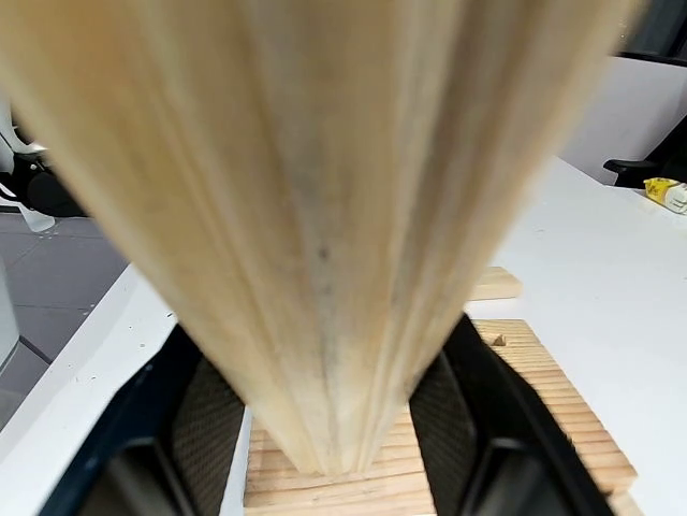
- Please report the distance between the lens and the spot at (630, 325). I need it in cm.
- About 33.3 centimeters.
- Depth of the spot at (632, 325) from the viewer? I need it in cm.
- About 33.4 centimeters.
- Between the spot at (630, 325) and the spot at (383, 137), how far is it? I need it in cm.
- About 42.5 centimeters.
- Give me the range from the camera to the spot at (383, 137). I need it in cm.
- About 3.9 centimeters.
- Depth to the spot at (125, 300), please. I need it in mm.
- About 306 millimeters.
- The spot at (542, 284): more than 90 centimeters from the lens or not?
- No.
